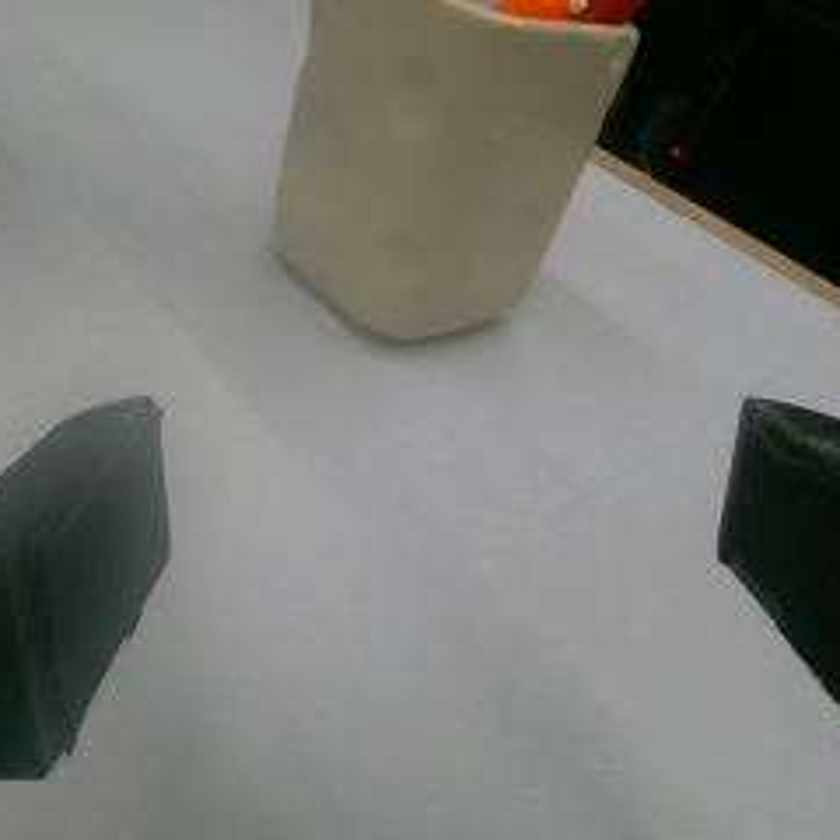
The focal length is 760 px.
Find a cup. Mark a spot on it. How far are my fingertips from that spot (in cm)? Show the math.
Where the fingertips would meet: pixel (444, 463), depth: about 11.2 cm
Cup: pixel (439, 159), depth: about 21.5 cm
Ahead = object depth - fingertip depth = 21.5 - 11.2 = 10.3 cm
Right of the fingertips: about 0.7 cm
Down from the fingertips: about -8.0 cm
Total distance = sqrt(ahead^2 + right^2 + down^2) = sqrt(10.3^2 + 0.7^2 + (-8.0)^2) = 13.1 cm
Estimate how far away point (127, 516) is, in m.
0.08
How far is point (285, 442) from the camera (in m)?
0.21
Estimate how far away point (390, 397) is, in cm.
24.2
